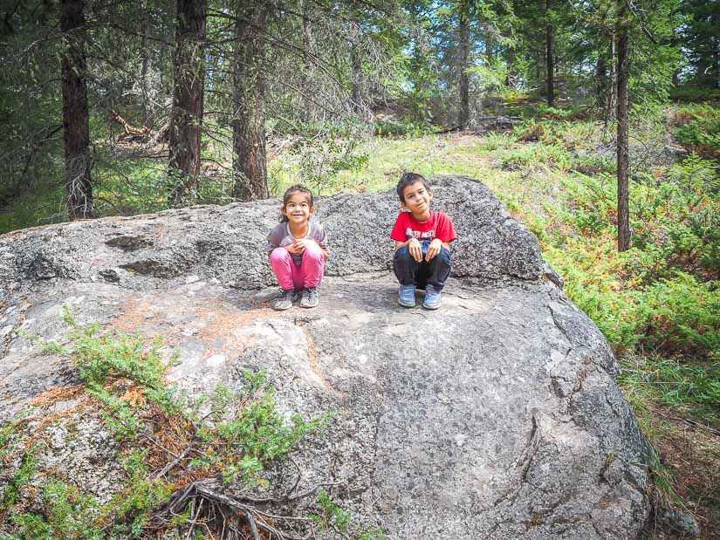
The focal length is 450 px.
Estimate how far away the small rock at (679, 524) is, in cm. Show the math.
Opposite edges: (658, 515), (700, 530)
Actual span ≈ 30.9 cm
Span in the image = √((700 - 658)² + (530 - 515)²) = 45 px
Depth = focal length × actual span / span in the image = 450 × 30.9 / 45 = 309.0 cm
